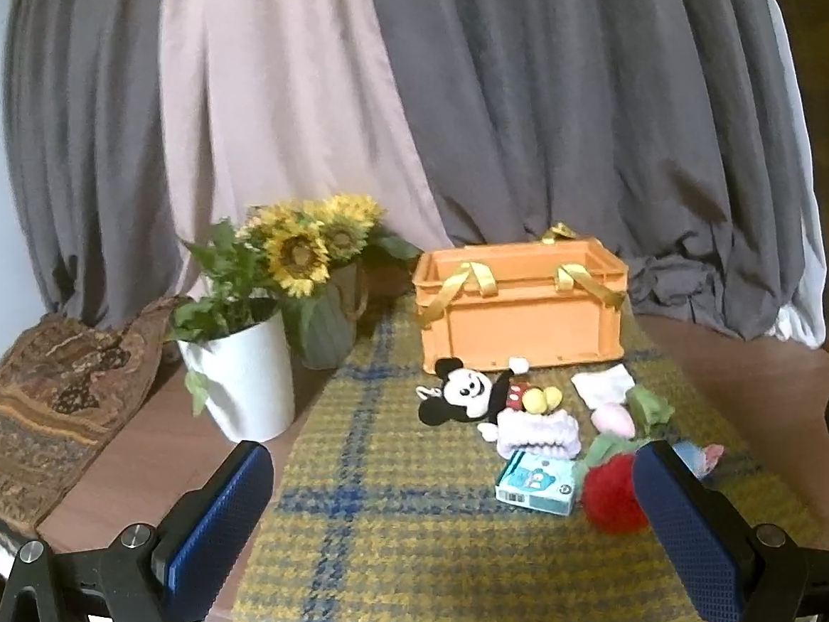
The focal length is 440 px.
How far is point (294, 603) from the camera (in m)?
0.277
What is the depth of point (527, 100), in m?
0.651
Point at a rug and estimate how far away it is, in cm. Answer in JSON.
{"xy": [436, 613], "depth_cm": 27.0}
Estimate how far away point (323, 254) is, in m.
0.537
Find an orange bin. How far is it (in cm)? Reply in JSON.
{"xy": [542, 302], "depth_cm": 56.8}
